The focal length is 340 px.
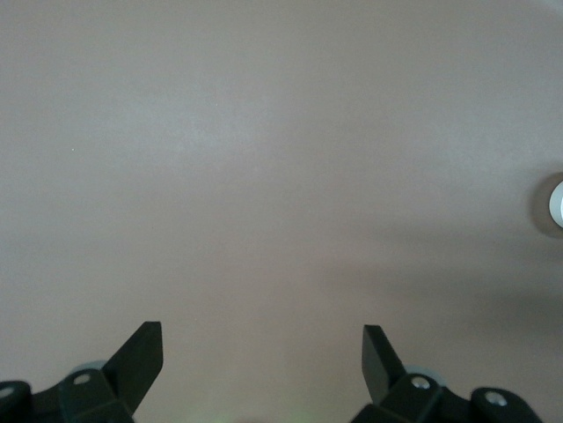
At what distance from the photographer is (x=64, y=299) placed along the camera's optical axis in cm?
67.2

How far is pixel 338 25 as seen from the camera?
1.926ft

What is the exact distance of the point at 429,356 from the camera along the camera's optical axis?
2.125ft

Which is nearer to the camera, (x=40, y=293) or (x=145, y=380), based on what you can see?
(x=145, y=380)

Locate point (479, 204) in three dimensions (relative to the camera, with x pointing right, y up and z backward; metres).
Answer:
(0.353, 0.020, -0.611)

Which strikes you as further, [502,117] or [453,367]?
[453,367]

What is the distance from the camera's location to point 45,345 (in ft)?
2.247

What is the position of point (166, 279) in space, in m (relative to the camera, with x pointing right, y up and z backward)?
(-0.227, -0.124, -0.657)

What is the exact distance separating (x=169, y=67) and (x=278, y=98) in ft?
0.671

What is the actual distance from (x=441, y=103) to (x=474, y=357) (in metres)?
0.476

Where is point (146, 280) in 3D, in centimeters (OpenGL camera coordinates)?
(-26.7, -12.7, -65.9)

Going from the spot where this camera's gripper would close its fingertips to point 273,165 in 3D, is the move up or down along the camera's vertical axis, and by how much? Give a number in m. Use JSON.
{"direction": "up", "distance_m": 0.153}

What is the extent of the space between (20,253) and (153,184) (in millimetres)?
306

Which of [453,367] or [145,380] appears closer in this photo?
[145,380]

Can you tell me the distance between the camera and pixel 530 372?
2.097ft

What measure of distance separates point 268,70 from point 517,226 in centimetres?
52.7

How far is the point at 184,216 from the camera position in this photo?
2.101 feet

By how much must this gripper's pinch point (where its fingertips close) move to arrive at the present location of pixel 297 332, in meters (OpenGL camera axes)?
(0.036, -0.163, -0.492)

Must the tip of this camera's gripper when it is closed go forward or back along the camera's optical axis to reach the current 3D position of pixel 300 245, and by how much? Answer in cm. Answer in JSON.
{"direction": "forward", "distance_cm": 47.1}

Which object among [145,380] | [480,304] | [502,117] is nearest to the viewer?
[145,380]

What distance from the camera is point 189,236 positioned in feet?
2.113

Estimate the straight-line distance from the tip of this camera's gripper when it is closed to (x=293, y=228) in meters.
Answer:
0.471

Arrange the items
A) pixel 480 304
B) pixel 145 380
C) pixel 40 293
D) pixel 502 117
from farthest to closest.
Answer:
pixel 40 293
pixel 480 304
pixel 502 117
pixel 145 380

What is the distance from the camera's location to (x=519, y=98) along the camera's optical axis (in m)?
0.587

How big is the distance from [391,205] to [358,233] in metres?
0.079

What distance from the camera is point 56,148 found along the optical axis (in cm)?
63.7

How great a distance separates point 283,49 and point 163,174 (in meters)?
0.313
